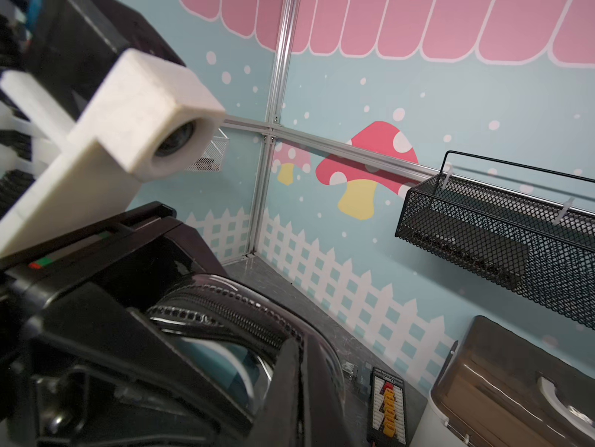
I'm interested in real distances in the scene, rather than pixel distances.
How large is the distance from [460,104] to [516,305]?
0.369m

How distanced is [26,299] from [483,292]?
0.622 metres

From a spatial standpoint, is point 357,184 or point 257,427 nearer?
point 257,427

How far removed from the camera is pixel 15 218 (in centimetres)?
7.9

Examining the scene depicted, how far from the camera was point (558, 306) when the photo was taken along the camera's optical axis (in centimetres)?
30.4

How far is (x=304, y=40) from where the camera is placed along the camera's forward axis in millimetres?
719

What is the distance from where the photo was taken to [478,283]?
19.66 inches

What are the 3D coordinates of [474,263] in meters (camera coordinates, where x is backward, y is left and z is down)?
(-0.352, -0.248, 0.052)

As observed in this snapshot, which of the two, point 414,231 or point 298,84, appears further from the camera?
point 298,84

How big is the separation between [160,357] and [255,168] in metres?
0.807

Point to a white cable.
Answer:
(240,367)

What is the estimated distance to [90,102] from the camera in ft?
0.231

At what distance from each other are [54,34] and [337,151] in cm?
62.4

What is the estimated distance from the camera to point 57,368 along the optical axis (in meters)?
0.080

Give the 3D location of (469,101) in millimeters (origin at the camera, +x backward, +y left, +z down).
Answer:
(-476, -332, -220)

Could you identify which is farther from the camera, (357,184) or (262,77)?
(262,77)

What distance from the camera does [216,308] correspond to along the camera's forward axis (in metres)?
0.100

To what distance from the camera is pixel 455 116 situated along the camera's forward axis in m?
0.494
